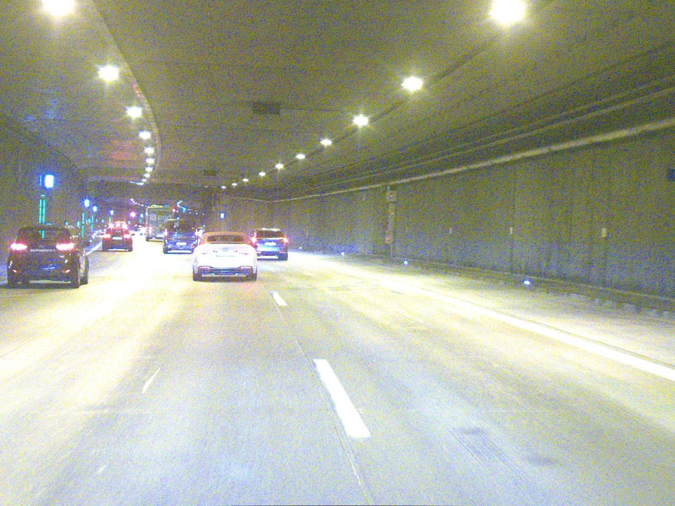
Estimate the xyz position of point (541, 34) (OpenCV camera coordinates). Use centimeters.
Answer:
(354, -377, 2508)

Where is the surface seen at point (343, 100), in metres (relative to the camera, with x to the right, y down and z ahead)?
(0.16, -4.20, 40.18)

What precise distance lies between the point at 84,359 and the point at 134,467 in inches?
291

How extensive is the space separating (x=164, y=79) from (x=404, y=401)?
24.9 m

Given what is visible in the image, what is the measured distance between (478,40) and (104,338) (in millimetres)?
10224

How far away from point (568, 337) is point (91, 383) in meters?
8.15

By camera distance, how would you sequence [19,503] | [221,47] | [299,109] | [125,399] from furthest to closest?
[299,109], [221,47], [125,399], [19,503]

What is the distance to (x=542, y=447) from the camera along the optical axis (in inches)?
393

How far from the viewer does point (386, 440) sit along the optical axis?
10.3 meters

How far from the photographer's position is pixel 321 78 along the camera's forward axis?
34.2 metres

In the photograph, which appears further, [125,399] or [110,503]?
[125,399]

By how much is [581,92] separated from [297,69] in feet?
23.8

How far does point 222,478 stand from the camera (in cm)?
870

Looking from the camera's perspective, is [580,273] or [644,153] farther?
[580,273]

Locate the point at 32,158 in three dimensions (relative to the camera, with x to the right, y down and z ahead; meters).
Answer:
(-11.70, -3.62, 55.39)

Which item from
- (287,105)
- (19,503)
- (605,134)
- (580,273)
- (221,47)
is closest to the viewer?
(19,503)

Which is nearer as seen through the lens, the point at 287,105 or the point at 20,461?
the point at 20,461

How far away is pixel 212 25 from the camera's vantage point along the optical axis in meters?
25.9

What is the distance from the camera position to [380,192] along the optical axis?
75.9 metres

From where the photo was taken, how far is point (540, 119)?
132 ft

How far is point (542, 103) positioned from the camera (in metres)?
36.7

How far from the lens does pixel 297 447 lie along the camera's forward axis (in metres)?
9.79

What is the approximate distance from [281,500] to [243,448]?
1987 millimetres
